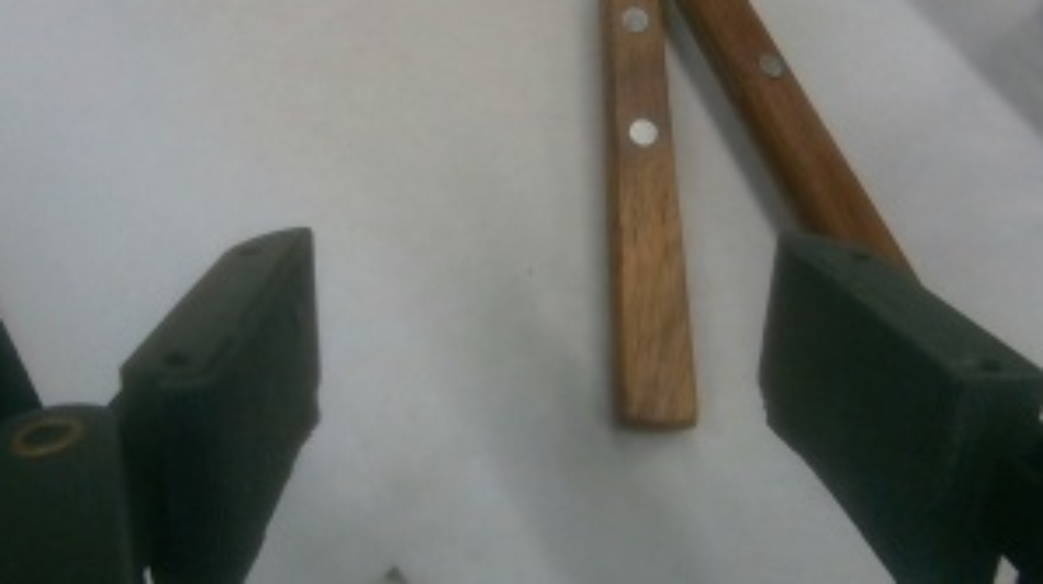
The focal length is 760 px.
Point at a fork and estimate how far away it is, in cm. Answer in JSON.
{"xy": [649, 243], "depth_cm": 15.6}
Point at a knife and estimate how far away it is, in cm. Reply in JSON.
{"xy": [785, 124], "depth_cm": 16.2}
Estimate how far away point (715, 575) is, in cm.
14.9
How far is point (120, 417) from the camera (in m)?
0.07
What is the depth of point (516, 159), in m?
0.17
